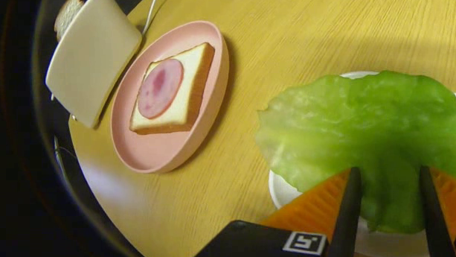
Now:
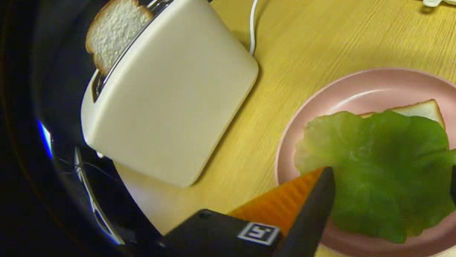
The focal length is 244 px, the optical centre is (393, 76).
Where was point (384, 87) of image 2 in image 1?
[188, 41]
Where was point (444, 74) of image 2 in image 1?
[238, 28]
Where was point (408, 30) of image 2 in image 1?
out of view
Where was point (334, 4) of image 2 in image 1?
out of view
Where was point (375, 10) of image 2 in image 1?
out of view
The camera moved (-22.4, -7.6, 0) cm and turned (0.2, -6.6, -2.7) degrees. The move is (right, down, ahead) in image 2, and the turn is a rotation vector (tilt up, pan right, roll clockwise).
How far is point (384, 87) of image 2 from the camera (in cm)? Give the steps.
In image 1: (188, 41)
Lens distortion: too large to triangulate
Depth by eye ≈ 25.9 cm
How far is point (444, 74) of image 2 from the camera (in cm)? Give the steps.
In image 1: (238, 28)
Lens distortion: too large to triangulate
Depth by eye ≈ 28.3 cm
